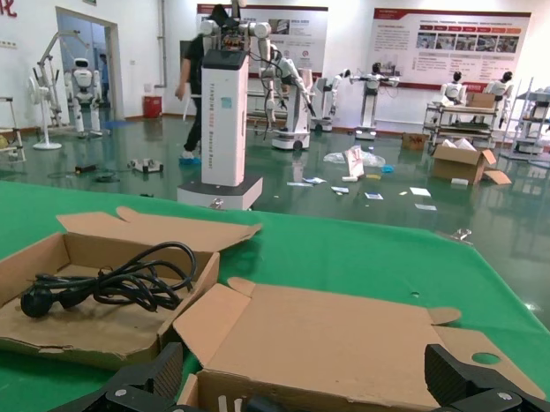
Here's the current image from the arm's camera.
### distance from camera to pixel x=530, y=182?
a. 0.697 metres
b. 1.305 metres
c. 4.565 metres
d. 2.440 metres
c

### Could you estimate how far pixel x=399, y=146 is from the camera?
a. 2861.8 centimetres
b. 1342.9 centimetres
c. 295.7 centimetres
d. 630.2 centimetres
d

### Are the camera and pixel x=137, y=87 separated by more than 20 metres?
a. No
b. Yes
a

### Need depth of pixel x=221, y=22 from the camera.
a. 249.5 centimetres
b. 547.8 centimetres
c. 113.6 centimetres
a

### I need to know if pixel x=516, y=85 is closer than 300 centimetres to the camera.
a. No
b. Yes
a

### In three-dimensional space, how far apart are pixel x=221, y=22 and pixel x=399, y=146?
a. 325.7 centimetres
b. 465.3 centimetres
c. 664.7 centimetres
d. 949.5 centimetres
b

